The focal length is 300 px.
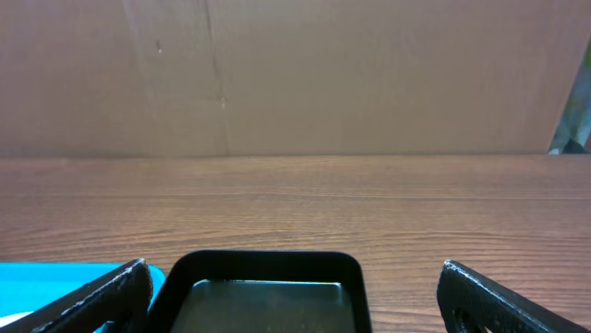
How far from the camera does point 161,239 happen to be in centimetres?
41.4

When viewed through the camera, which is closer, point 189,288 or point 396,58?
point 189,288

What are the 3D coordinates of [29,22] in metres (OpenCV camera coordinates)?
(-0.503, -0.272, 0.567)

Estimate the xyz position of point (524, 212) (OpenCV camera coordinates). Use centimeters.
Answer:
(34.3, 6.9, 43.8)

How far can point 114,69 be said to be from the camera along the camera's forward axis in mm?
597

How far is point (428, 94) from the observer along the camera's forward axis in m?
0.59

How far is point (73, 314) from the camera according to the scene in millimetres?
63

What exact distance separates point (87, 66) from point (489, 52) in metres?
0.78

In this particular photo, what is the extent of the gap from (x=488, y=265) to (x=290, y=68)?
17.61 inches

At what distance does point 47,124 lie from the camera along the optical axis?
66.8cm

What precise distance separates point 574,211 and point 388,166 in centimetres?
28.3

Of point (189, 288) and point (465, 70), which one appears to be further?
point (465, 70)

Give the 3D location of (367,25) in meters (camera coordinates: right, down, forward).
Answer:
(0.135, -0.251, 0.536)

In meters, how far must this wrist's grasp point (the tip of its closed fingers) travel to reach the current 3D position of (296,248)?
0.30

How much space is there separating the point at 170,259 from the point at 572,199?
604 mm

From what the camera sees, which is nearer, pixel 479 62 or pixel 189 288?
pixel 189 288

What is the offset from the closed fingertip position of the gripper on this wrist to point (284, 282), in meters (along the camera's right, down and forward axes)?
(-0.008, 0.092, 0.230)

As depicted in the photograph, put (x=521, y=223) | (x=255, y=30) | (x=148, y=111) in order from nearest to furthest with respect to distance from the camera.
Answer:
(x=521, y=223), (x=255, y=30), (x=148, y=111)

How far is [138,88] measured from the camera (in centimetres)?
61.1

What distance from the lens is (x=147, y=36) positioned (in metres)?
0.56

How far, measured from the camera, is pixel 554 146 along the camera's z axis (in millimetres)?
618

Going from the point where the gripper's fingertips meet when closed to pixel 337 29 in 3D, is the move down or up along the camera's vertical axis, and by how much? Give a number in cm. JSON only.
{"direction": "up", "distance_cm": 28.1}

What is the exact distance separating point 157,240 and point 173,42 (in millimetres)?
373

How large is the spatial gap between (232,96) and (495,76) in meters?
0.51

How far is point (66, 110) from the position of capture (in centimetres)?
64.8

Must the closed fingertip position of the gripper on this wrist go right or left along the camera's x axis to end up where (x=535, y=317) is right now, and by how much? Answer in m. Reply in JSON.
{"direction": "right", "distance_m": 0.049}

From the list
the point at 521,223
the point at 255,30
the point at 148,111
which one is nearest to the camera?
the point at 521,223
